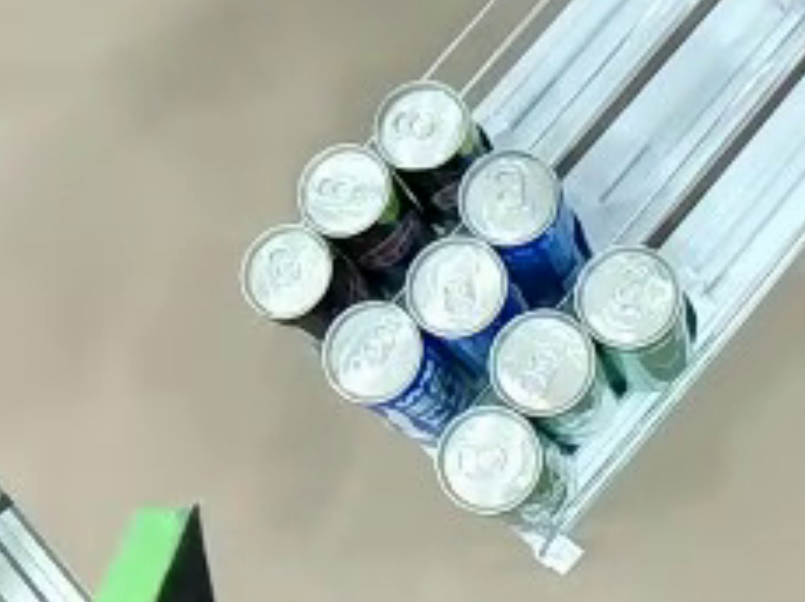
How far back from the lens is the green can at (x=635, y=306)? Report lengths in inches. Approximately 23.8 in.
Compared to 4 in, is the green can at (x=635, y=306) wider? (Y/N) N.
